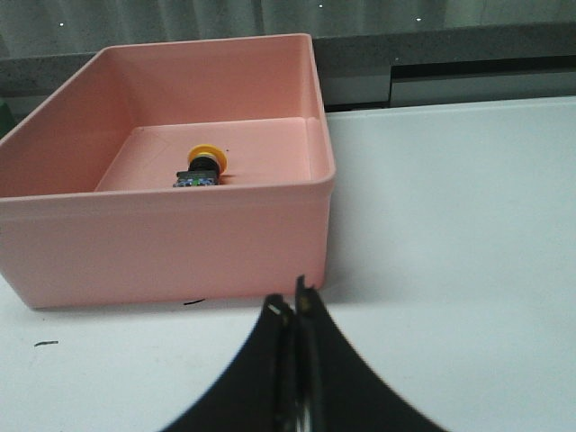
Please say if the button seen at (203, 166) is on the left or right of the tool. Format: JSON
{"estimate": "left"}

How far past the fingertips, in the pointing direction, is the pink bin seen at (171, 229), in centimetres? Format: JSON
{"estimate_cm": 15.2}

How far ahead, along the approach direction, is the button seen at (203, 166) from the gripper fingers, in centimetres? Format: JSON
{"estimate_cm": 29.9}

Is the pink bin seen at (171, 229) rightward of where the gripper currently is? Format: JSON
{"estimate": false}

